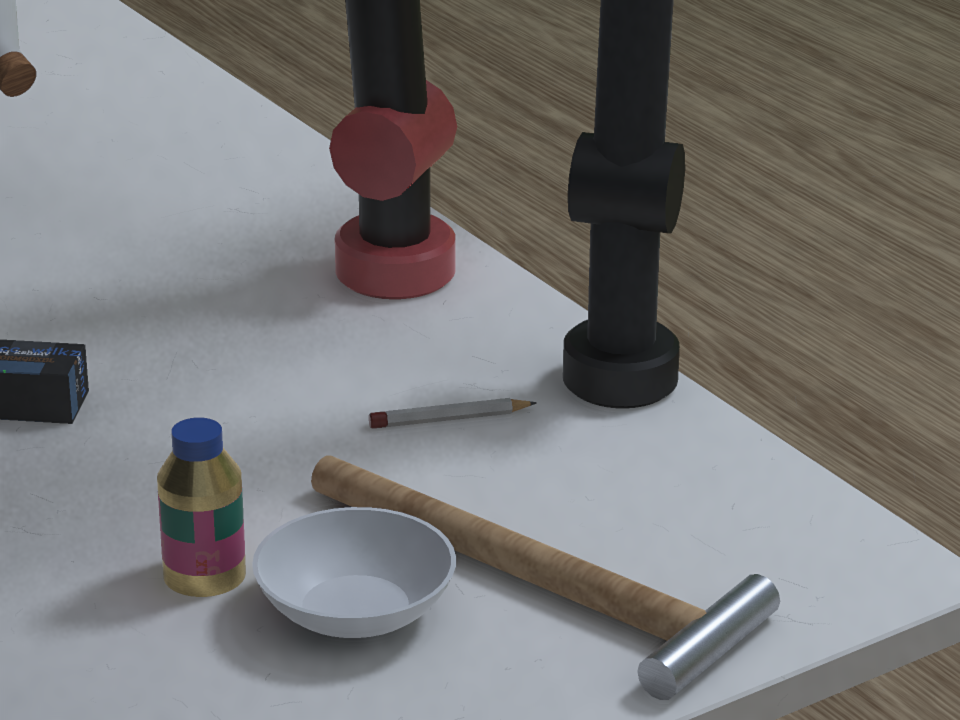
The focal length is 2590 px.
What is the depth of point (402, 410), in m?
1.743
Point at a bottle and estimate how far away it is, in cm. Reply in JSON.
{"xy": [201, 512], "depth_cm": 153.4}
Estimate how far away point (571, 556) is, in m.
1.558
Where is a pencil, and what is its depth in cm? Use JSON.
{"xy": [446, 412], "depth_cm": 174.5}
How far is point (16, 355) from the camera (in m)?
1.751
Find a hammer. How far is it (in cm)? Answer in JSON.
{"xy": [575, 578], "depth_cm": 154.3}
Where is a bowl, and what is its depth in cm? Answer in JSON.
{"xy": [354, 570], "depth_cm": 157.8}
